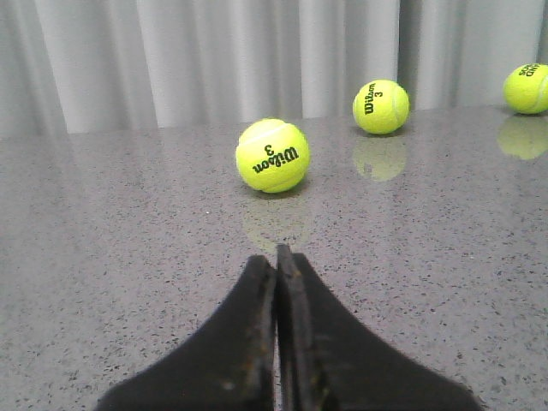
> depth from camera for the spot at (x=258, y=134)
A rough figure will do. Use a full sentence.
The range from the camera to the spot at (x=258, y=134) is 36 cm.
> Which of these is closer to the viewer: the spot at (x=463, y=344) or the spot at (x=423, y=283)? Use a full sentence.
Between the spot at (x=463, y=344) and the spot at (x=423, y=283), the one that comes first in depth is the spot at (x=463, y=344).
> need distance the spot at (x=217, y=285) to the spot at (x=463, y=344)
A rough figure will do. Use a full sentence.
A straight line from the spot at (x=217, y=285) to the spot at (x=463, y=344) would be 14 cm long.
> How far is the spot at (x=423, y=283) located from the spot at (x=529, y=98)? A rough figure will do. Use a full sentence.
Measured point to point, the spot at (x=423, y=283) and the spot at (x=529, y=98) are 41 cm apart.
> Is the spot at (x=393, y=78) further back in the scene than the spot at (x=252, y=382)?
Yep
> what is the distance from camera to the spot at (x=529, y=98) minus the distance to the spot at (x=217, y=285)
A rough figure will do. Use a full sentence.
Behind the spot at (x=217, y=285), at a greater camera distance, sits the spot at (x=529, y=98), by 27 cm.
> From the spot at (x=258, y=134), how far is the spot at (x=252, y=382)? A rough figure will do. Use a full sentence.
As the crow flies, the spot at (x=258, y=134) to the spot at (x=252, y=382) is 31 cm.
